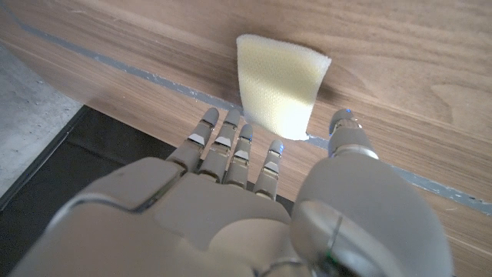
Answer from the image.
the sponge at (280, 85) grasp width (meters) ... 0.072
